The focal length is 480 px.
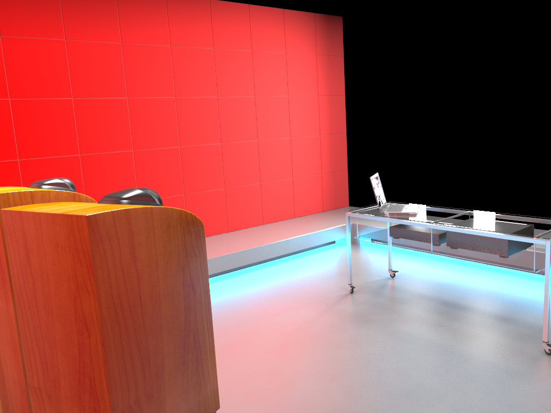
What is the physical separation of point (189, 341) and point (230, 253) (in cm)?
369

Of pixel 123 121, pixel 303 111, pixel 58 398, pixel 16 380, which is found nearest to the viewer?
pixel 58 398

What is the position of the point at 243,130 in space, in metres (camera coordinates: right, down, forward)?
(-0.36, -0.85, 5.39)

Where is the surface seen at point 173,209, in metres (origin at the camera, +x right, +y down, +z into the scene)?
(-0.16, 0.01, 0.75)

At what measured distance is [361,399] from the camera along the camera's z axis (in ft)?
7.97

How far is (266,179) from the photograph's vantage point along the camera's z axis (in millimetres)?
5662

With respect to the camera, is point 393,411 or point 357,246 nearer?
point 393,411

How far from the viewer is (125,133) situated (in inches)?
179

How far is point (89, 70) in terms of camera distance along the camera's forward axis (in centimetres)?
430

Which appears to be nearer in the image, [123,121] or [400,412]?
[400,412]

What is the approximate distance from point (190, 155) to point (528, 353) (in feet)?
11.6

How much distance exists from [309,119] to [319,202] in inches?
42.5

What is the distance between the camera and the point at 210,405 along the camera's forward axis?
2.79 ft

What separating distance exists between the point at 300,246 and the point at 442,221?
200 centimetres

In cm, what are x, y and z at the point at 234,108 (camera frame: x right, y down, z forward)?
(-46, -108, 529)

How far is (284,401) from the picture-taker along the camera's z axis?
2456 mm

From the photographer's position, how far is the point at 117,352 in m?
0.67

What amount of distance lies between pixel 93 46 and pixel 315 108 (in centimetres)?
276

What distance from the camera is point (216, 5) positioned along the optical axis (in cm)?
503

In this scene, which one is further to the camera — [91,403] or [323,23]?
[323,23]

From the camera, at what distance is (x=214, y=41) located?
5.06m

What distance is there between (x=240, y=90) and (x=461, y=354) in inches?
143

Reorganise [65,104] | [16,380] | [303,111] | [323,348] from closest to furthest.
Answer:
1. [16,380]
2. [323,348]
3. [65,104]
4. [303,111]
